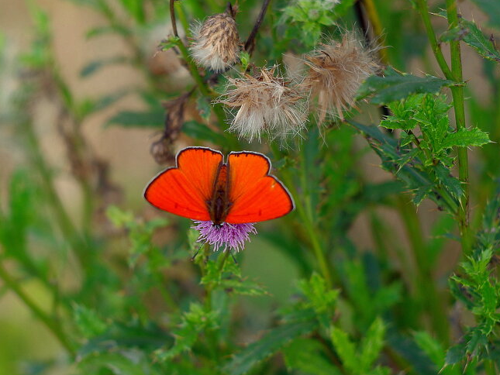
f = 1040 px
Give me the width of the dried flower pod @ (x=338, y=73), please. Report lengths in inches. 0.8 in.
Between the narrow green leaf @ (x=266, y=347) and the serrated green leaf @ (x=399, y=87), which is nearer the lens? The serrated green leaf.
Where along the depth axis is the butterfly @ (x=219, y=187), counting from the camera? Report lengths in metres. 0.243 m.
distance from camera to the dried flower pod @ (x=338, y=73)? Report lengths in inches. 9.3 in.
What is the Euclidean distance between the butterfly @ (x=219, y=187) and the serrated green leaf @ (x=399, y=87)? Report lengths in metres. 0.048 m.
